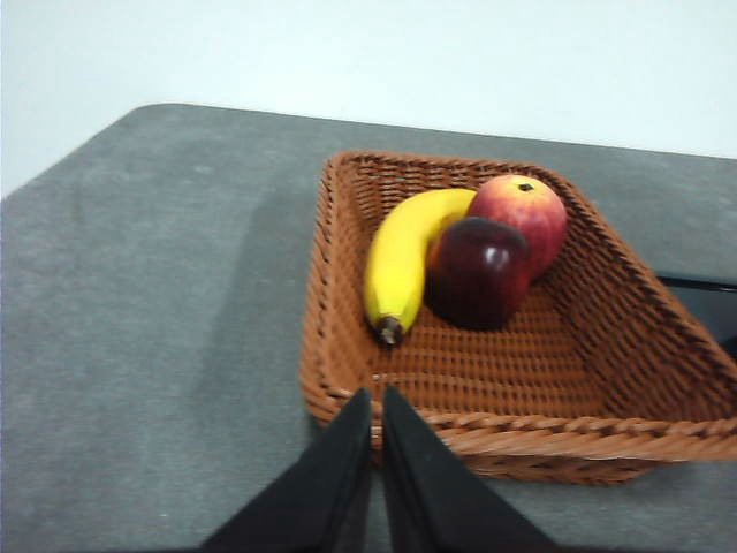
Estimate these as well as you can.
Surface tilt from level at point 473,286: 80 deg
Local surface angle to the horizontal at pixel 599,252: 66 deg
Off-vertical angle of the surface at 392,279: 77 deg
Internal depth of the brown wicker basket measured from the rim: 2.1 inches
